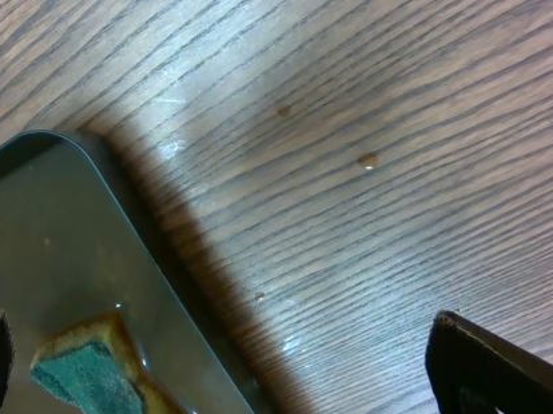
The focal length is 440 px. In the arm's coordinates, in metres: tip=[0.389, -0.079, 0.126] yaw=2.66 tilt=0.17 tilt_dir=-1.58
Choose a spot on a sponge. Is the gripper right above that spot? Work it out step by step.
Sponge: at (86, 367)
Spot straight below the gripper: (239, 173)
Gap right in the image: about -0.080 m
Gap up in the image: about -0.105 m
Image right, in the arm's axes = (cos(yaw), sin(yaw)) = (cos(2.66), sin(2.66)) = (-0.886, 0.463)
Image up, in the arm's axes = (-sin(yaw), cos(yaw)) = (-0.463, -0.886)
Move = gap right * image right + gap up * image up = -0.080 * (-0.886, 0.463) + (-0.105) * (-0.463, -0.886) = (0.119, 0.056) m
New position = tip + move = (0.389, -0.079) + (0.119, 0.056) = (0.508, -0.023) m
Length of the move = sqrt(0.119^2 + 0.056^2) = 0.132 m
Lined up (within 0.02 m)? 0.132 >= 0.02, so no
